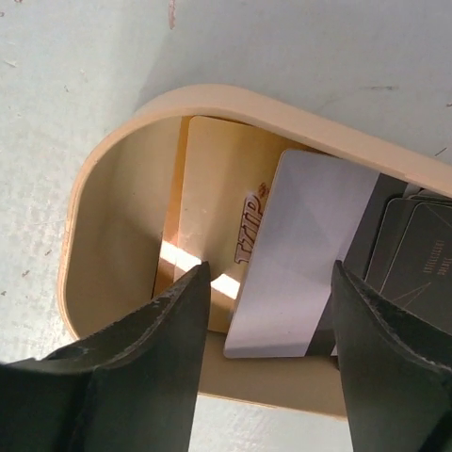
side-to-side offset of the card located at x=322, y=187 from fingertips
Report lengths in cm.
=> right 1.7
Compute the distance along the gripper's forward axis from the finger tips to the card located at x=322, y=187. Report lengths in cm.
=> 1.0
